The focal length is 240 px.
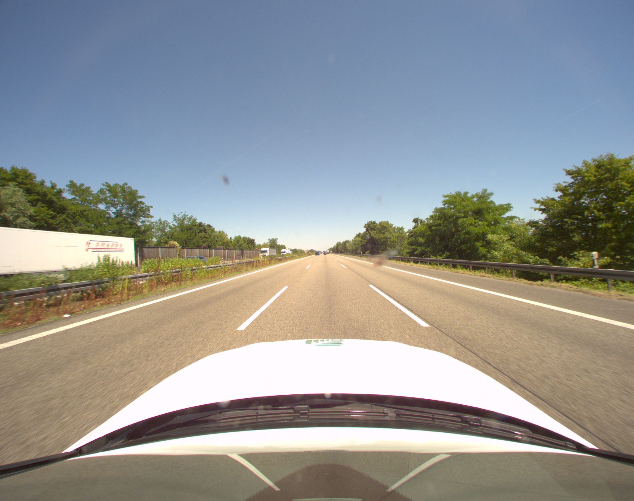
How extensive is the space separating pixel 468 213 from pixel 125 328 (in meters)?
30.5

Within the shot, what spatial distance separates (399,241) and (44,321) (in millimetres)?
44011

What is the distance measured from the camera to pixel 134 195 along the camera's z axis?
35.2 m

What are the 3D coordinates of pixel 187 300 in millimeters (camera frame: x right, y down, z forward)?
(-4556, 1718, 8051)

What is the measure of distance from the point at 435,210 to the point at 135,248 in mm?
33797

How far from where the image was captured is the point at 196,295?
8975 mm

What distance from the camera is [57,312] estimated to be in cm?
645

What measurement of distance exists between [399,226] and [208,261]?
4733 centimetres

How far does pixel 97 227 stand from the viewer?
32560 mm

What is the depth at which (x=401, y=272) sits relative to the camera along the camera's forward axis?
52.9 feet

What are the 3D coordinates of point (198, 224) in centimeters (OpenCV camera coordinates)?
(-3052, -597, 5881)

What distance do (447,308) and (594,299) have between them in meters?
4.75

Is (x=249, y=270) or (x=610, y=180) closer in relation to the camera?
(x=610, y=180)

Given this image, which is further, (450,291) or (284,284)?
(284,284)

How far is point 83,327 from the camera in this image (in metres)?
5.15

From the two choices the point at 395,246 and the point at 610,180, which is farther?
the point at 395,246

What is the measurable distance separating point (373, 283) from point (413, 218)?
30.4 meters

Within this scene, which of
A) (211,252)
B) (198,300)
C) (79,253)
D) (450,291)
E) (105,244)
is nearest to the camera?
(198,300)

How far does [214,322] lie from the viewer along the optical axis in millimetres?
5303

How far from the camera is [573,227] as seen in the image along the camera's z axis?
12481 millimetres

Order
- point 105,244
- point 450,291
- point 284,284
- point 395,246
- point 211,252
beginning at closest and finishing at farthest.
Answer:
point 450,291 → point 284,284 → point 105,244 → point 395,246 → point 211,252

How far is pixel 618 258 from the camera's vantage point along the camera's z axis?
1253cm

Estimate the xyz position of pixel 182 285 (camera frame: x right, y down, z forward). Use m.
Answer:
(-6.92, 1.76, 11.79)
